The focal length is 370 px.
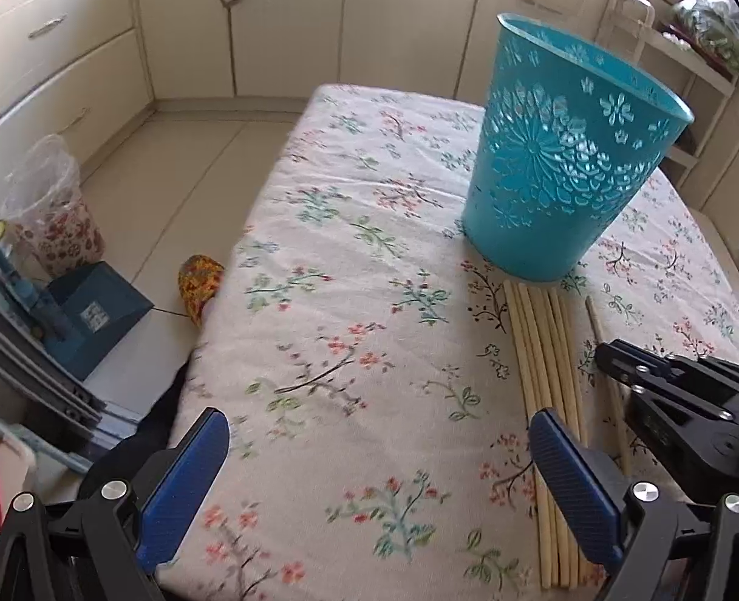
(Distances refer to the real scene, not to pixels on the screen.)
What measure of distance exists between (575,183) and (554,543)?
19.3cm

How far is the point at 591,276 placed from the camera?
0.867 feet

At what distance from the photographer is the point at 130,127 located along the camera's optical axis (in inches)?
41.65

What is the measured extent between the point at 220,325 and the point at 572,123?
0.727 feet

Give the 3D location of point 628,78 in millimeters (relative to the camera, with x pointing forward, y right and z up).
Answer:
(185, 185, 162)

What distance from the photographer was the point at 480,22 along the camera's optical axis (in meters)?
0.807

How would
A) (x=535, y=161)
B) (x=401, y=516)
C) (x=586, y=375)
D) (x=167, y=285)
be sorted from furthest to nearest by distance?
(x=167, y=285) > (x=586, y=375) > (x=535, y=161) > (x=401, y=516)

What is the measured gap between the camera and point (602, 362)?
0.209 metres

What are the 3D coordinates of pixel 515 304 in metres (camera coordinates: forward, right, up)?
(0.238, 0.098, -0.002)

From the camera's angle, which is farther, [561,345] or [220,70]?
[220,70]

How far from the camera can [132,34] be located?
84.5cm

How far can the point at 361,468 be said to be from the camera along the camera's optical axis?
0.550 feet

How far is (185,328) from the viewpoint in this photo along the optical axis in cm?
68.2

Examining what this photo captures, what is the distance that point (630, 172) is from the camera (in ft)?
0.527

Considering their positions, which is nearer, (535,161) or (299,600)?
(299,600)

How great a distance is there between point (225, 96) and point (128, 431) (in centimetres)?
111.7

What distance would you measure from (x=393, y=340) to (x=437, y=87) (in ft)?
3.510

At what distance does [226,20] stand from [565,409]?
1300mm

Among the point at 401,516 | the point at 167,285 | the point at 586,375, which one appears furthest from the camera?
the point at 167,285

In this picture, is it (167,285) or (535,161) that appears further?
(167,285)

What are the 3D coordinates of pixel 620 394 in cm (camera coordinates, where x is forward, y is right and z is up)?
(20.2, 16.7, -6.2)

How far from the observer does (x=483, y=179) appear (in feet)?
0.758

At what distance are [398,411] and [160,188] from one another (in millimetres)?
1033
